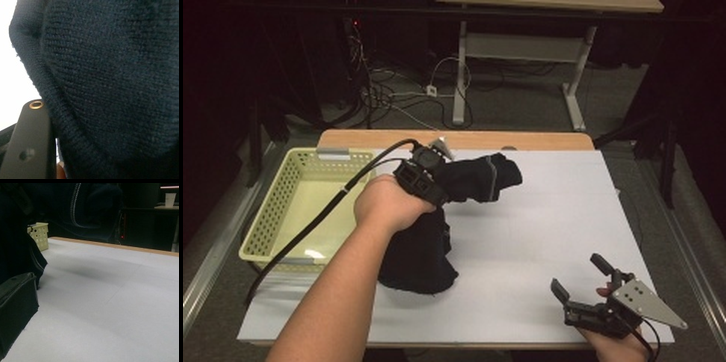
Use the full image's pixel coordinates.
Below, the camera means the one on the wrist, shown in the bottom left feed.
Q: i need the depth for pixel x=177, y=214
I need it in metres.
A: 1.015
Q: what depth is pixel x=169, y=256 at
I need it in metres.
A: 0.443
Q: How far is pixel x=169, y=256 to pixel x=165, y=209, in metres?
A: 0.763
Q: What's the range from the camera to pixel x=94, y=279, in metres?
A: 0.346
